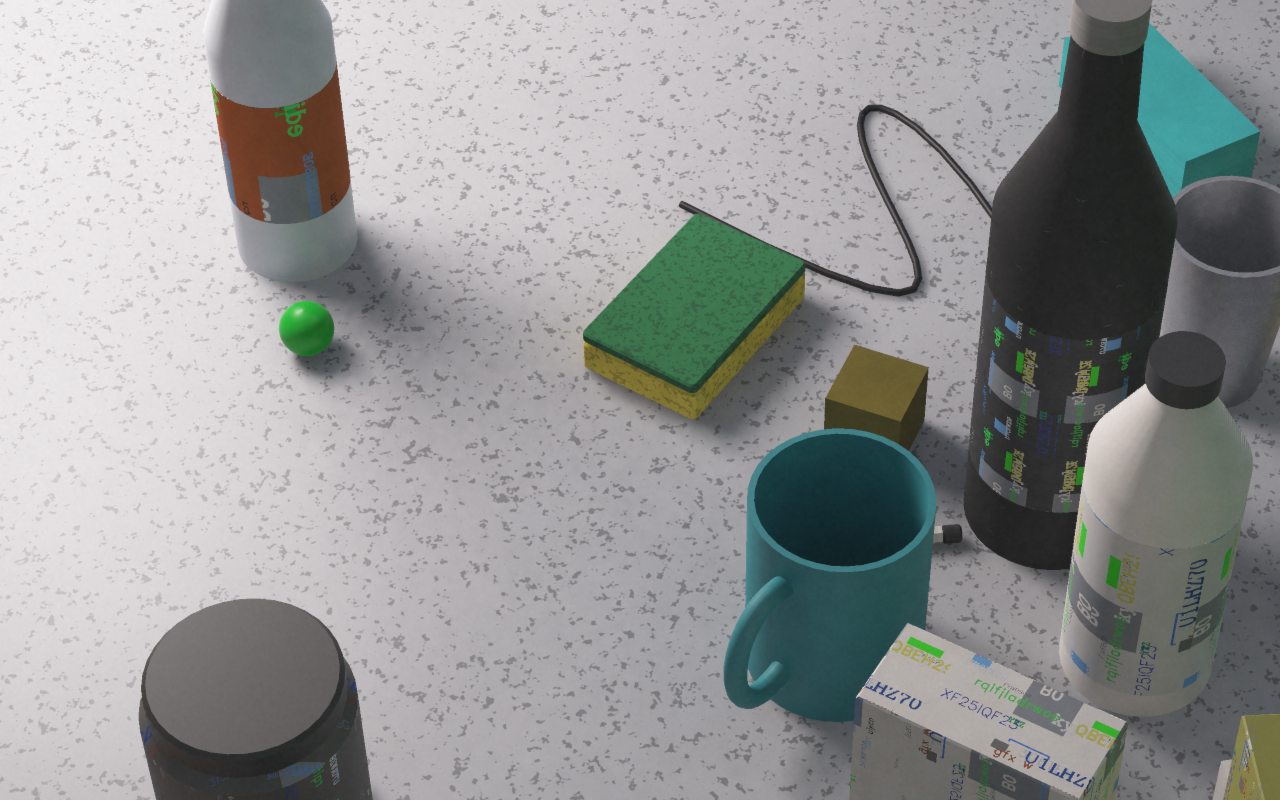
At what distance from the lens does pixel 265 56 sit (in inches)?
53.73

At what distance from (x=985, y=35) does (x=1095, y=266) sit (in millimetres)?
412

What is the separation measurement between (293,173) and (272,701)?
1.095 feet

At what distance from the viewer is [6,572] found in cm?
134.8

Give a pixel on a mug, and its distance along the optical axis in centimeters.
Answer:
(821, 605), 122.7 centimeters

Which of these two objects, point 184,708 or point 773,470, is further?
point 773,470

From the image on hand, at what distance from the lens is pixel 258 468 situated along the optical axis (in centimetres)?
138.8

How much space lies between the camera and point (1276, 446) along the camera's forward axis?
1.39 m

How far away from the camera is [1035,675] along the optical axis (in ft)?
4.26

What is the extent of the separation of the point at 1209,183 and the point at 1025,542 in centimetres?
19.0

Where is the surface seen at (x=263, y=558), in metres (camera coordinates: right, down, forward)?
(-0.171, 0.072, 1.351)

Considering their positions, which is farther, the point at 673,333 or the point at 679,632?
the point at 673,333

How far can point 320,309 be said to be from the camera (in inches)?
56.04

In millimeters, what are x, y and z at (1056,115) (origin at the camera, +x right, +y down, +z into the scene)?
(167, -114, 1193)

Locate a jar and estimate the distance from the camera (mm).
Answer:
[252,708], 1171 mm

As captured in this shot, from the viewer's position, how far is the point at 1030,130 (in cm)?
153.6

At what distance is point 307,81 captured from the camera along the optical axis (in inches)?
54.41

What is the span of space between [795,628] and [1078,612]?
0.402 feet

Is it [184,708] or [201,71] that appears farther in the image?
[201,71]
